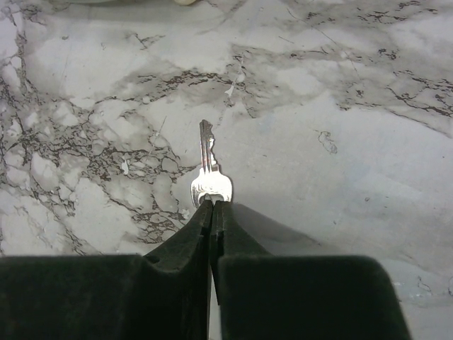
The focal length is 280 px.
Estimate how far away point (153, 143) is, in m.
0.177
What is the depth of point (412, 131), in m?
0.122
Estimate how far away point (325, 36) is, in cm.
14.0
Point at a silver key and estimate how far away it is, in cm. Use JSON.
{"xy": [211, 183], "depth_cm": 15.9}
